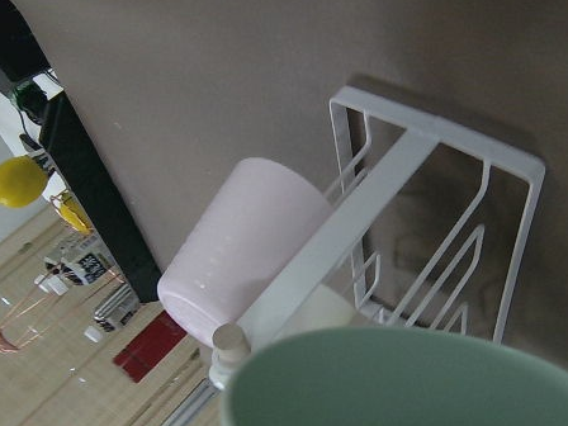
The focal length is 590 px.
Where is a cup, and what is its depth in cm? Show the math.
Pixel: (264, 212)
Endpoints: (172, 317), (296, 174)
Apparent size = sqrt((296 - 172)**2 + (317 - 174)**2) = 189 px
Real size ~ 10.7 cm
Depth = focal length * real size / apparent size = 590 * 10.7 / 189 = 33.4 cm
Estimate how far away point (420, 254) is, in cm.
43.9
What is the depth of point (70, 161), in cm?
68.1
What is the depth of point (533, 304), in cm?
39.8
